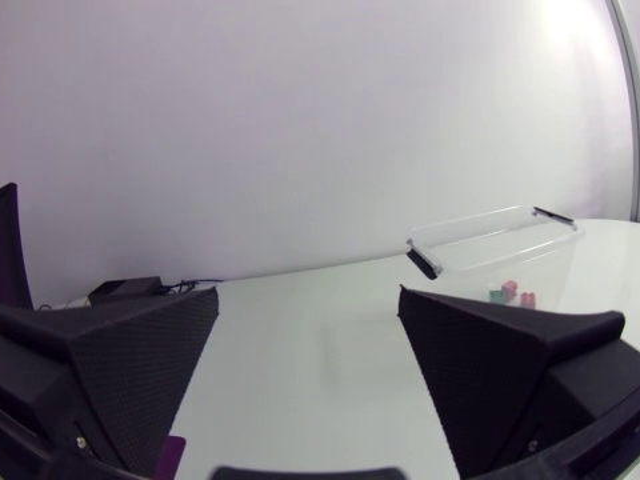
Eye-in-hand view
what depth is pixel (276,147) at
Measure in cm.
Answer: 75.4 cm
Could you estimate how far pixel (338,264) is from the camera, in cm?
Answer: 87.1 cm
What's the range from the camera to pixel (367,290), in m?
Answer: 0.694 m
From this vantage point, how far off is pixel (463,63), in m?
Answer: 0.687 m
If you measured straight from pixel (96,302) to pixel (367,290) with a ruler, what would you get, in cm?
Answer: 79.1 cm
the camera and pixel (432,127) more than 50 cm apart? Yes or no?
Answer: Yes
